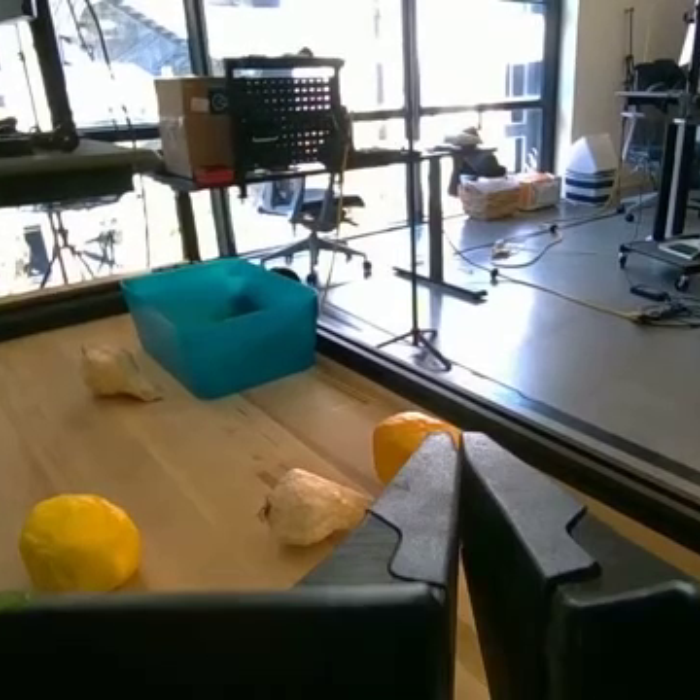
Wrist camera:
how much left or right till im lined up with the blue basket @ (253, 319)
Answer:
13.2 centimeters left
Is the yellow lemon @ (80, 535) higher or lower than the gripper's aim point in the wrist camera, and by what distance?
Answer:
13.3 centimeters down
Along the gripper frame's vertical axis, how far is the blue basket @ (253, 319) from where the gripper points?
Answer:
9.6 centimeters down
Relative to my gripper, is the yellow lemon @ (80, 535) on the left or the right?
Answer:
left
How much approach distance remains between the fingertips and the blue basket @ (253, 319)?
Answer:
37.7 centimeters
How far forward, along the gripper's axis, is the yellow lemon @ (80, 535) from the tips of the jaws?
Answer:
15.3 centimeters
